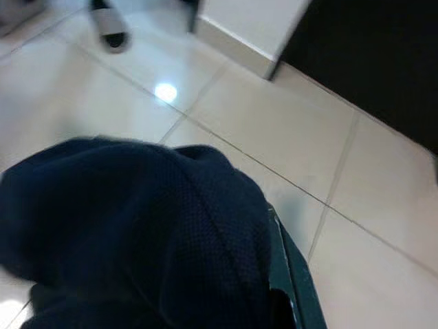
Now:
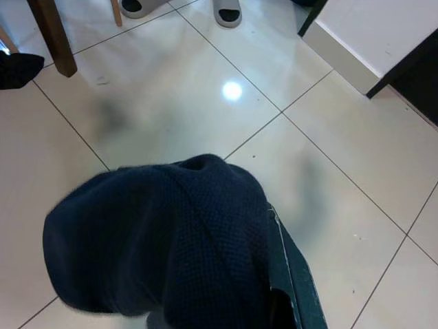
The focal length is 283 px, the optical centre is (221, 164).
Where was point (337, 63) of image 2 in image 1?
[233, 53]
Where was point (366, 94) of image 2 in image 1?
[266, 78]
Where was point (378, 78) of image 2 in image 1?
[272, 61]
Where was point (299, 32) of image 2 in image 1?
[188, 29]
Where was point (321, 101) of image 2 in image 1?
[223, 94]
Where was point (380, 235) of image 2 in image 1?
[303, 213]
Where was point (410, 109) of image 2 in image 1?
[312, 84]
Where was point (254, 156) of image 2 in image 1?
hidden
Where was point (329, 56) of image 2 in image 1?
[223, 47]
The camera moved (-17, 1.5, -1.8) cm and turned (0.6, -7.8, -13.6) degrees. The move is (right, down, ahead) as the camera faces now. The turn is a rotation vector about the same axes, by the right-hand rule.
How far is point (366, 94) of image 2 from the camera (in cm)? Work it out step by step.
Match in image 1: (266, 78)
Lens distortion: small
With the camera's turn undone = (266, 78) rotated by (-0.6, 7.8, 13.6) degrees = (326, 96)
Disparity in x = 326 − 366 = -40 px
Pixels from centre = 326 − 221 = 105 px
Depth = (focal length × move right − pixels from centre × move ahead) ÷ disparity = (283 × (-17) − 105 × (-1.8)) ÷ (-40) = (-4811 − (-189)) ÷ (-40) = -4622 ÷ (-40) = 115.5 cm
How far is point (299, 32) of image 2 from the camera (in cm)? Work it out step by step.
Match in image 1: (188, 29)
Lens distortion: small
With the camera's turn undone = (188, 29) rotated by (-0.6, 7.8, 13.6) degrees = (259, 33)
Disparity in x = 259 − 299 = -40 px
Pixels from centre = 259 − 221 = 38 px
Depth = (focal length × move right − pixels from centre × move ahead) ÷ disparity = (283 × (-17) − 38 × (-1.8)) ÷ (-40) = (-4811 − (-68.4)) ÷ (-40) = -4742.6 ÷ (-40) = 118.6 cm
